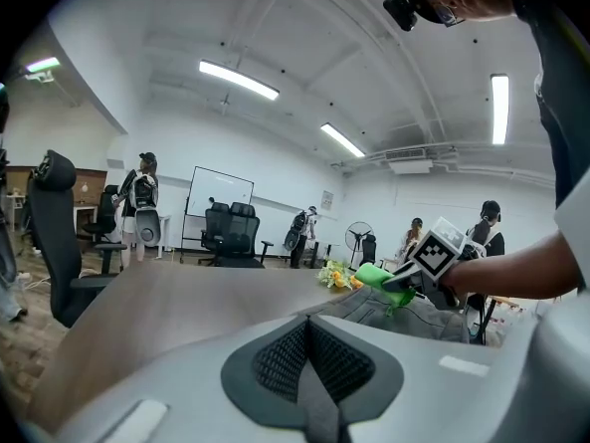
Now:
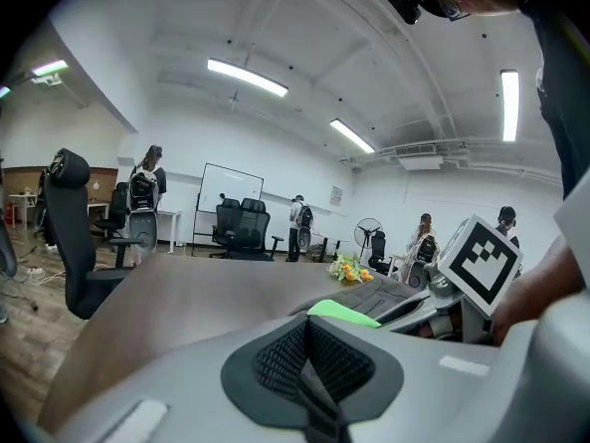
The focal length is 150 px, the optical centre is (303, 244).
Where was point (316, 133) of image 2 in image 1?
[307, 137]
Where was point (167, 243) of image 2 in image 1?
[155, 248]
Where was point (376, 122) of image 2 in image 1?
[366, 127]
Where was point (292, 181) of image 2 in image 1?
[282, 185]
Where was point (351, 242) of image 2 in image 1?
[342, 246]
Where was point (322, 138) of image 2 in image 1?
[313, 143]
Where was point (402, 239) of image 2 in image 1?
[392, 243]
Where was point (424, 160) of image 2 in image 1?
[414, 164]
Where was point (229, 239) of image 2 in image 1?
[218, 244]
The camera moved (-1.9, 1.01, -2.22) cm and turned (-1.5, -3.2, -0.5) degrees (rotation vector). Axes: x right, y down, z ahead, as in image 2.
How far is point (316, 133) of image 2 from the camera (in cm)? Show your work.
Same point in image 1: (307, 137)
Lens distortion: too large to triangulate
Estimated depth ~ 313.9 cm
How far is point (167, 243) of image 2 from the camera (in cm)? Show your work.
Same point in image 1: (155, 248)
Lens distortion: too large to triangulate
Estimated depth ~ 240.0 cm
